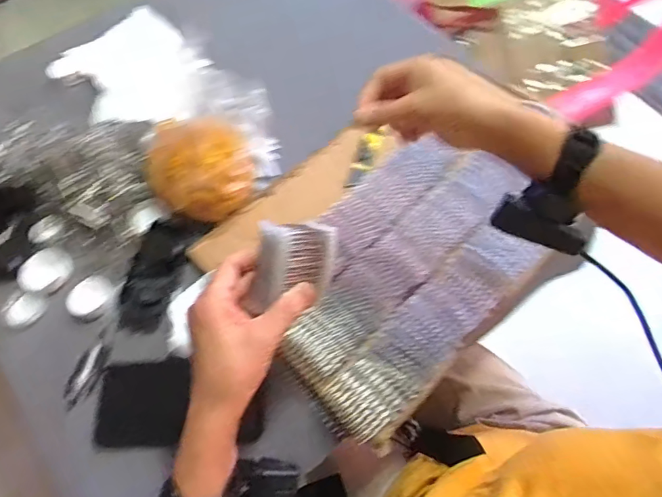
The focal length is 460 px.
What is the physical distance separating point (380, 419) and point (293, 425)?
91mm

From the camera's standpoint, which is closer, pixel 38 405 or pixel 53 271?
pixel 38 405

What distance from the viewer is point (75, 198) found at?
20.90 inches

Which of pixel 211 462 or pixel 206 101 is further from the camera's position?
pixel 206 101

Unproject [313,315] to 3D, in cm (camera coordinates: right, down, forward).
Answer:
(-1.9, 7.1, 49.2)

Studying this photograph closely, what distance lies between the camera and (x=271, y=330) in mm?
325

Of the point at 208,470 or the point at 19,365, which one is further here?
the point at 19,365

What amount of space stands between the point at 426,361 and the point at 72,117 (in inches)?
21.86

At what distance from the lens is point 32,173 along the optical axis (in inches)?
21.40

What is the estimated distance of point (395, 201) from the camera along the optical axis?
53.4cm

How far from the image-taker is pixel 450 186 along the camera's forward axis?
542mm

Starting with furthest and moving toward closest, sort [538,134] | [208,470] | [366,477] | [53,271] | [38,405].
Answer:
[366,477] > [53,271] > [38,405] > [538,134] > [208,470]

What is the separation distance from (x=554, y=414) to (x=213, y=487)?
459mm

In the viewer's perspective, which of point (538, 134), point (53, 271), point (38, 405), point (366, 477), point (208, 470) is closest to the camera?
point (208, 470)

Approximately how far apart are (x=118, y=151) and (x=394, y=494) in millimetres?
496

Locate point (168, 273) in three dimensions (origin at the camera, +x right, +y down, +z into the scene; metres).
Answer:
(-0.180, 0.028, 0.515)

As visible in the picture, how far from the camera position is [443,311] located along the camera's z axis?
1.576ft

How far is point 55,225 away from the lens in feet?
1.803

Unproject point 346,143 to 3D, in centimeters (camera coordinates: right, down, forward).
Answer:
(1.9, -13.0, 57.7)

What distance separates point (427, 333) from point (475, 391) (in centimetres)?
18.2

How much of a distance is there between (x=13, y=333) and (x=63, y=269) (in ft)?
0.268

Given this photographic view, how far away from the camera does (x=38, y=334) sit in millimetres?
504

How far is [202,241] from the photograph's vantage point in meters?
0.523
